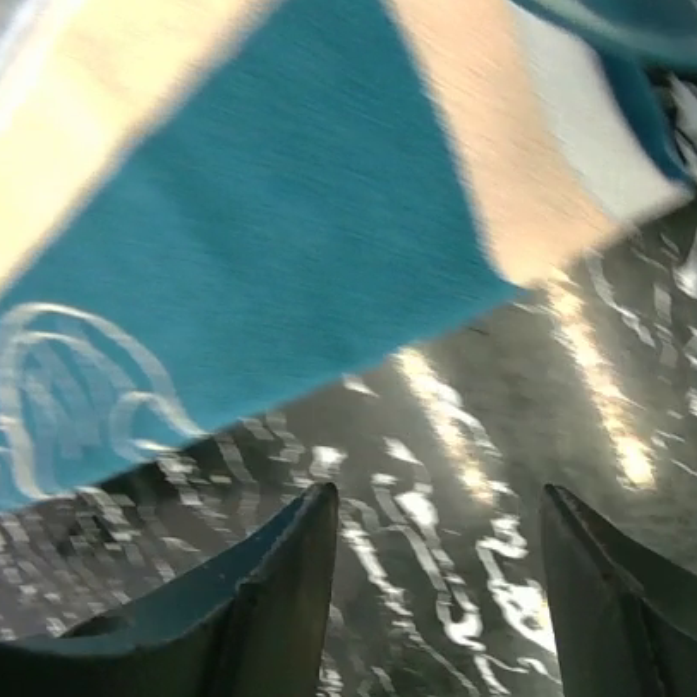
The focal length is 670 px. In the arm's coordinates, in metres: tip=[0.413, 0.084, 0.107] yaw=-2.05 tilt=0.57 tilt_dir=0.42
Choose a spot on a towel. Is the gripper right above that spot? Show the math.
Towel: pixel (206, 200)
Spot straight below the gripper: (571, 336)
Gap right in the picture ≈ -0.148 m
Gap up in the picture ≈ 0.033 m
Picture right, in the arm's axes = (cos(yaw), sin(yaw)) = (cos(-2.05), sin(-2.05)) = (-0.461, -0.887)
Picture up, in the arm's axes = (-sin(yaw), cos(yaw)) = (0.887, -0.461)
Move = gap right × picture right + gap up × picture up = -0.148 × (-0.461, -0.887) + 0.033 × (0.887, -0.461) = (0.097, 0.116) m
New position = tip + move = (0.413, 0.084) + (0.097, 0.116) = (0.510, 0.200) m
Distance to move = √(0.097² + 0.116²) = 0.151 m
Lined up (within 0.02 m)? 0.151 ≥ 0.02, so no
